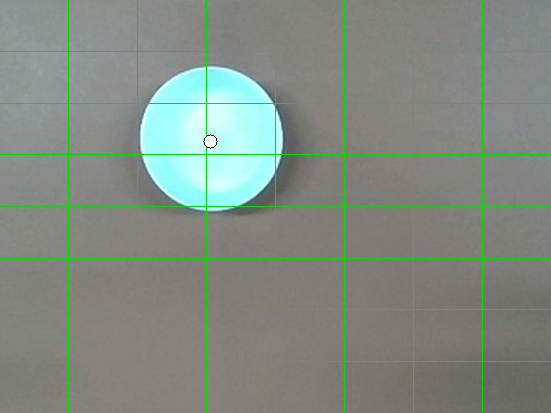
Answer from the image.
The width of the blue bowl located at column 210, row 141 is 12.4 centimeters.
